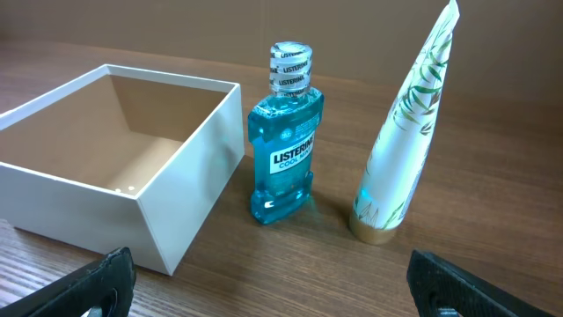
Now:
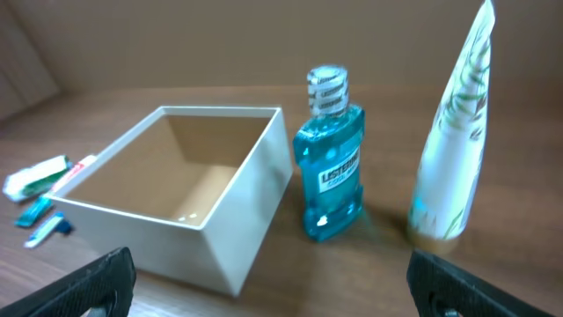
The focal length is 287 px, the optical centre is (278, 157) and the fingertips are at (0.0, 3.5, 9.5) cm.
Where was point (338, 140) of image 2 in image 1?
[295, 121]
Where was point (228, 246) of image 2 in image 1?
[167, 221]
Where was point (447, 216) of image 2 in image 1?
[389, 207]
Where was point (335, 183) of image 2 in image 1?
[287, 165]
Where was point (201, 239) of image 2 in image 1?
[136, 211]
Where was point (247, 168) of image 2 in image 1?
[196, 141]
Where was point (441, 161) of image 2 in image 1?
[391, 152]
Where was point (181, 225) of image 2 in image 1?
[114, 193]
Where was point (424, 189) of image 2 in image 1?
[371, 180]
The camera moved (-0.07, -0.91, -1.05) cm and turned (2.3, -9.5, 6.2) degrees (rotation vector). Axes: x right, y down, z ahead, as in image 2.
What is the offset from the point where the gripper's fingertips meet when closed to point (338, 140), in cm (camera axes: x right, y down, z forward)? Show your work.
In image 1: (295, 121)
Lens distortion: small
Without the rotation = (295, 121) rotated by (-2.3, 9.5, -6.2) degrees = (340, 128)
Disparity in y = 128 - 140 = -12 px
Pixels from centre = 128 - 157 = -29 px
Depth = (focal length · move down - pixels from centre · move ahead) / disparity = (287 · (-0.91) - (-29) · (-1.05)) / (-12) = (-261.17 - 30.45) / (-12) = -291.62 / (-12) = 24.3 cm
Right of the camera = (x - centre x) · depth / focal length = (338 - 278) · 24.3 / 287 = 5.1 cm
Down from the camera = (y - centre y) · depth / focal length = (140 - 157) · 24.3 / 287 = -1.4 cm
Offset = (right, down, depth) - fingertips = (5.1, -1.4, 24.3) - (0.0, 3.5, 9.5) = (5.1, -4.9, 14.8) cm
Would closing now pinch that exact spot? no
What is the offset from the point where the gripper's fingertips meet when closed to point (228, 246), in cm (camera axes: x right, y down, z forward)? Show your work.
In image 1: (167, 221)
Lens distortion: small
Without the rotation = (167, 221) rotated by (-2.3, 9.5, -6.2) degrees = (226, 239)
Disparity in y = 239 - 246 = -7 px, too small to triangulate
Estimated depth ≈ 24.3 cm
Right of the camera = (x - centre x) · depth / focal length = (228 - 278) · 24.3 / 287 = -4.2 cm
Down from the camera = (y - centre y) · depth / focal length = (246 - 157) · 24.3 / 287 = 7.5 cm
Offset = (right, down, depth) - fingertips = (-4.2, 7.5, 24.3) - (0.0, 3.5, 9.5) = (-4.2, 4.0, 14.8) cm
Would closing now pinch that exact spot? no
